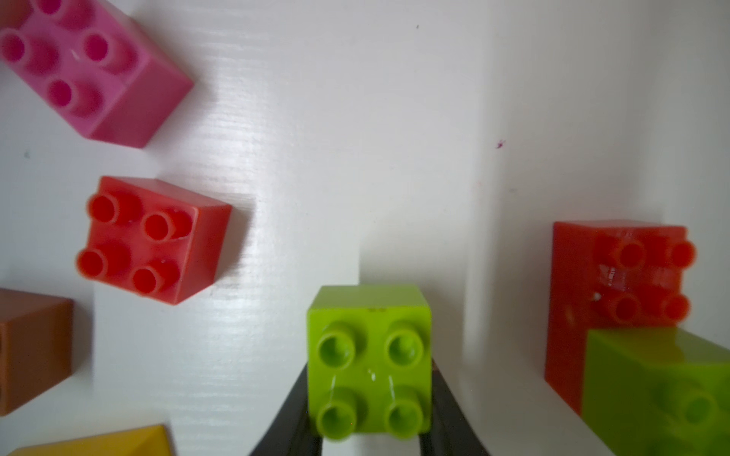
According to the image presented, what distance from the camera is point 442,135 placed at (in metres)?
0.094

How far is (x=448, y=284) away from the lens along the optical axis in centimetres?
10.1

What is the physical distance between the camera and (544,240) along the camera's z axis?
0.099m

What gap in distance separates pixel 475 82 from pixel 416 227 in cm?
5.3

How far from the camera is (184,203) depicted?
0.261ft

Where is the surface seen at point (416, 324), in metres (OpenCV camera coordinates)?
(0.013, 0.025, 0.069)

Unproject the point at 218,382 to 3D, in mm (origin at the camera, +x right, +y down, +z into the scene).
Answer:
(-60, 59, 102)

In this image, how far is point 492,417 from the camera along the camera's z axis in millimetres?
108

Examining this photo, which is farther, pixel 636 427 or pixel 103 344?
pixel 103 344

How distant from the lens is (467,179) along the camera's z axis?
3.78 inches

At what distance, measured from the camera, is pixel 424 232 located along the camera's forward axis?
0.321 feet

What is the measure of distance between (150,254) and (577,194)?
0.152m

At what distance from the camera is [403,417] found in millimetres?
68

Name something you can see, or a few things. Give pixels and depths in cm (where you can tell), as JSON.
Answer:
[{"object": "brown plastic brick", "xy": [32, 347]}, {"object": "yellow plastic brick", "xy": [98, 444]}, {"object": "pink square studded plastic brick", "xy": [91, 67], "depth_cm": 7.4}]

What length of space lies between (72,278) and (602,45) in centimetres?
21.2

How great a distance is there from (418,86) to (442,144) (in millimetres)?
21

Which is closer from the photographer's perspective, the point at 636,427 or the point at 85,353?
the point at 636,427
